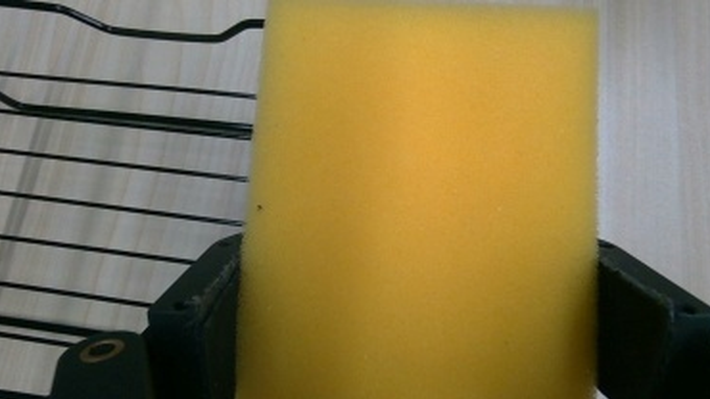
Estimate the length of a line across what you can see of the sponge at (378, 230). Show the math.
Physical span ≈ 6.7 cm
Endpoints: (248, 230), (595, 230)
Apparent span = 595 − 248 = 347 px
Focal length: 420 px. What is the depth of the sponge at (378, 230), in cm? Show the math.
Depth = focal length × physical span ÷ apparent span = 420 × 6.7 ÷ 347 = 8.1 cm
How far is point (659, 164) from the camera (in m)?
0.191
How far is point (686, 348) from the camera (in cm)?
6.5
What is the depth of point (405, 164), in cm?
7.6
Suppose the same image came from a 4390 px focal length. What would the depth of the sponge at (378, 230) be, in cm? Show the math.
Depth = focal length × physical span ÷ apparent span = 4390 × 6.7 ÷ 347 = 84.8 cm
